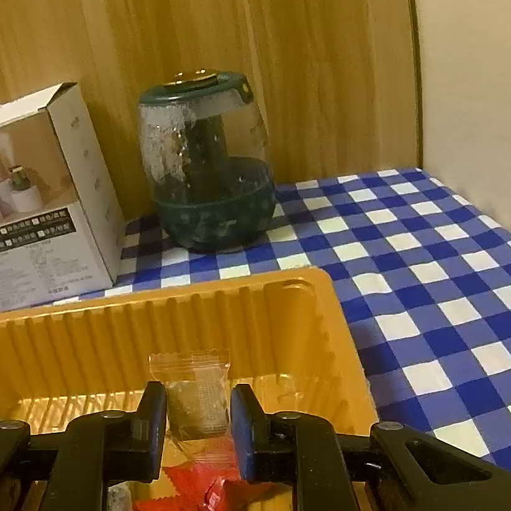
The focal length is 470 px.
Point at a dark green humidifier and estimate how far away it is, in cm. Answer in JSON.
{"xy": [209, 171], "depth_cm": 39.7}
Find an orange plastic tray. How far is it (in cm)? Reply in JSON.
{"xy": [138, 305], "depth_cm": 29.6}
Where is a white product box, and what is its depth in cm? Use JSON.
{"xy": [38, 202], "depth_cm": 38.5}
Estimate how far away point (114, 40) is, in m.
0.440
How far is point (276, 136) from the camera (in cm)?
51.6
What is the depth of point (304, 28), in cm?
44.8
